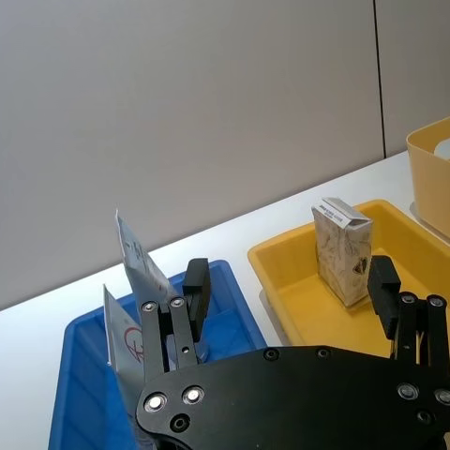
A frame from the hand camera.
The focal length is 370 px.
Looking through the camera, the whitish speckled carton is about 38.3 centimetres away.
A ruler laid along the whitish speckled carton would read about 12.2 centimetres.
